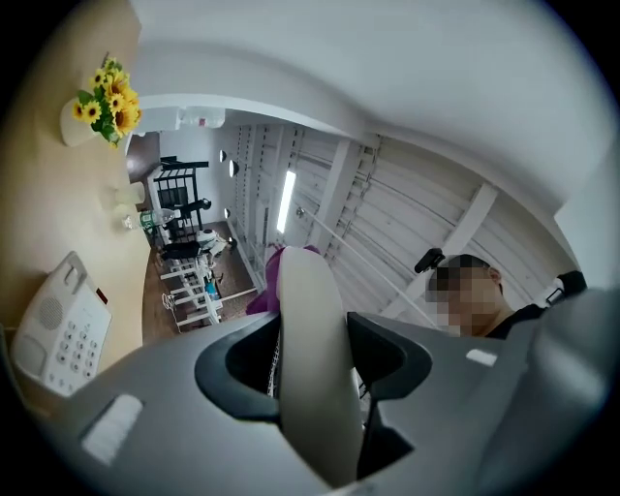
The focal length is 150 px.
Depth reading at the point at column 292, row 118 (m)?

1.12 meters

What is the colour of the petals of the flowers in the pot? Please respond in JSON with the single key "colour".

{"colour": "yellow"}

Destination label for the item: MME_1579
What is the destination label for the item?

The destination label for the item is MME_1579.

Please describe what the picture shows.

A fisheye view past a gripper shows a wooden surface holding a push-button telephone and a pot of flowers, with a person at the right and a large room with a beamed ceiling in the background.

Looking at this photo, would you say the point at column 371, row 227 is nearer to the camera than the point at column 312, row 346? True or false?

false

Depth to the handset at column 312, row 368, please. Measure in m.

0.07 meters

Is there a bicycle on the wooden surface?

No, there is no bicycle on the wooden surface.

